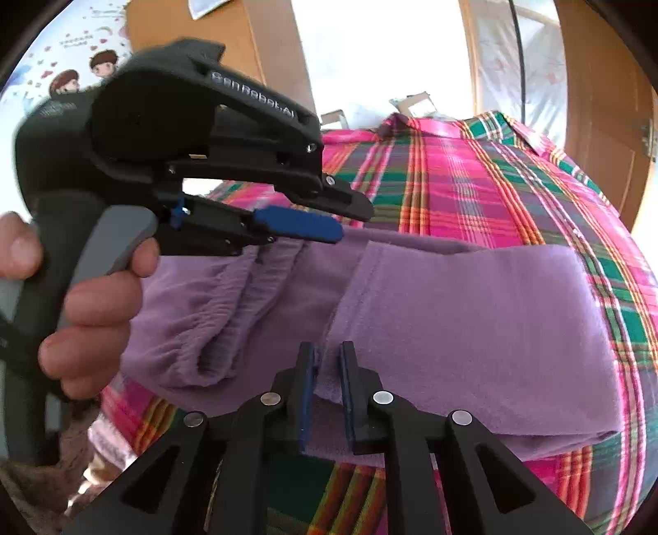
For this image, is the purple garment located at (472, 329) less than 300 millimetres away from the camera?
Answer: Yes.
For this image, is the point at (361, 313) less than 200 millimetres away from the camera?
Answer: Yes.
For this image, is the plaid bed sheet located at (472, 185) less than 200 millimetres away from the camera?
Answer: No.
